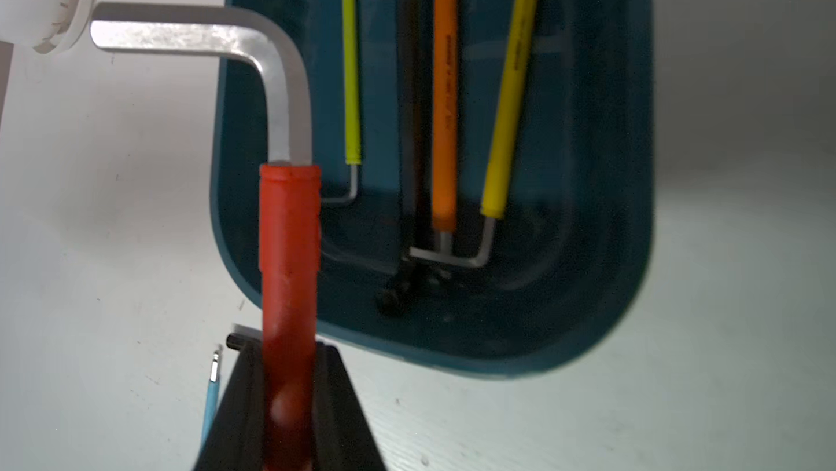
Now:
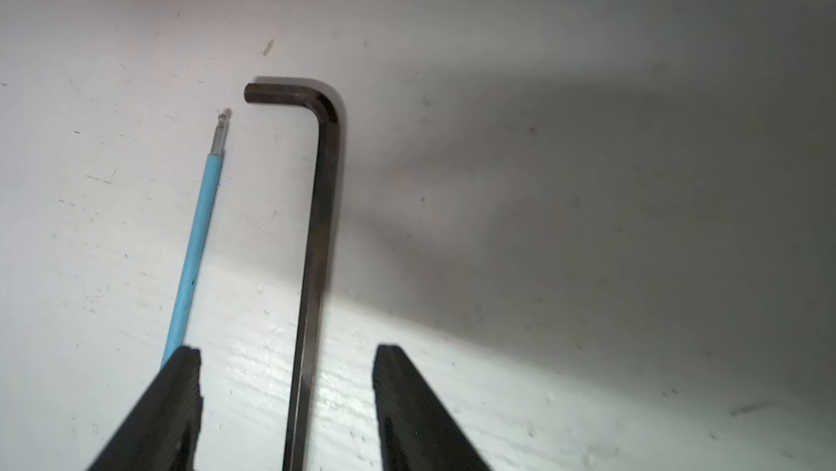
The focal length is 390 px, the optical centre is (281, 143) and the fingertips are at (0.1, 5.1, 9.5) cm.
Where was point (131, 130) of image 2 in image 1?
[167, 348]
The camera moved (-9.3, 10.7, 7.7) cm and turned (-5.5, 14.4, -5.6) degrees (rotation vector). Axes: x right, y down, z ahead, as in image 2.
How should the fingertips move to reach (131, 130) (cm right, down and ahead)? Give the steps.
In image 1: (167, 348)
Lens distortion: small, but non-square pixels can throw off triangulation
Depth ≈ 18.9 cm
Right of the camera = (x − centre x) × depth / focal length = (131 − 281) × 18.9 / 390 = -7.3 cm
Down from the camera = (y − centre y) × depth / focal length = (130 − 143) × 18.9 / 390 = -0.6 cm
Offset = (right, down, depth) − fingertips = (-7.3, -0.6, 18.9) − (0.1, 5.1, 9.5) = (-7.4, -5.7, 9.4) cm
Is that point where the fingertips would close? no
